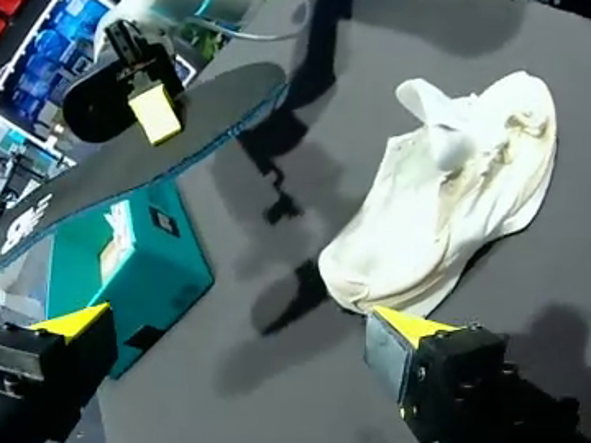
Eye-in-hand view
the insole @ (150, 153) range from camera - 194 mm
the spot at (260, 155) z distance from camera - 563 mm
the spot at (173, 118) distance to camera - 198 mm
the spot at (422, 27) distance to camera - 450 mm
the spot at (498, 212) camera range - 253 mm
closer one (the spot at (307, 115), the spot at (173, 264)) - the spot at (173, 264)
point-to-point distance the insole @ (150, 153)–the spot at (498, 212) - 265 mm
